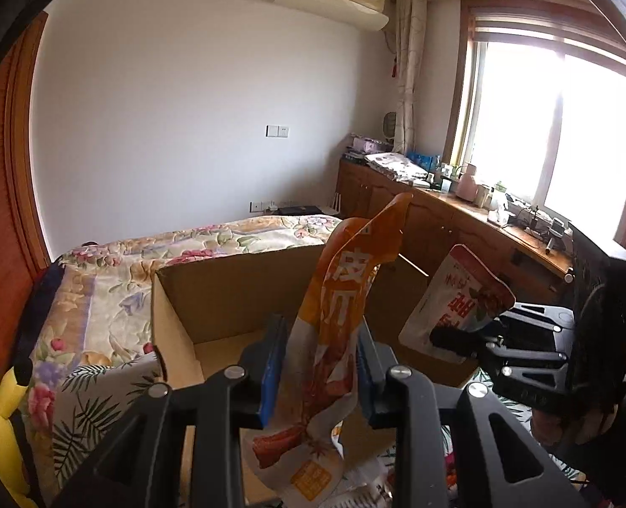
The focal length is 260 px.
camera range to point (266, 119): 1.68 m
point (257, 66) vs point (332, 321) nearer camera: point (332, 321)
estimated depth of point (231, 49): 1.28 m
